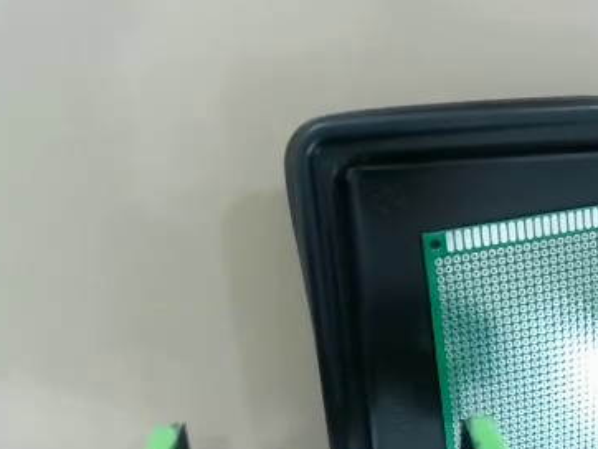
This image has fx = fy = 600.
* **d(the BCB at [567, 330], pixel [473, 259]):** 3.7 centimetres
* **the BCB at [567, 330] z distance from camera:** 15.9 centimetres
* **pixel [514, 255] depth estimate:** 15.6 centimetres
